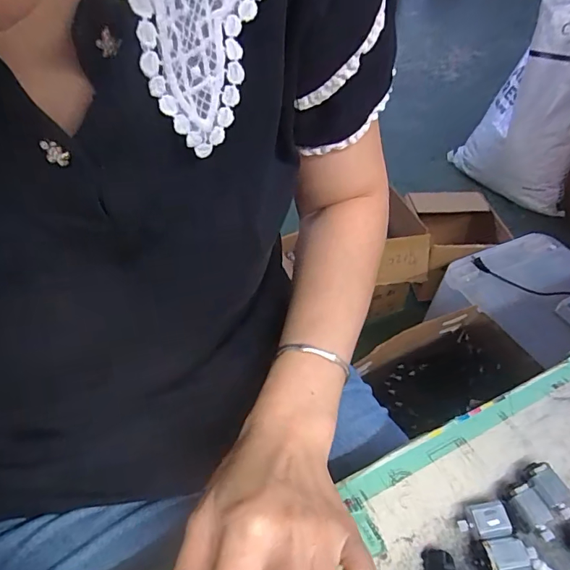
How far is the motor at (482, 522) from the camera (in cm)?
26.4
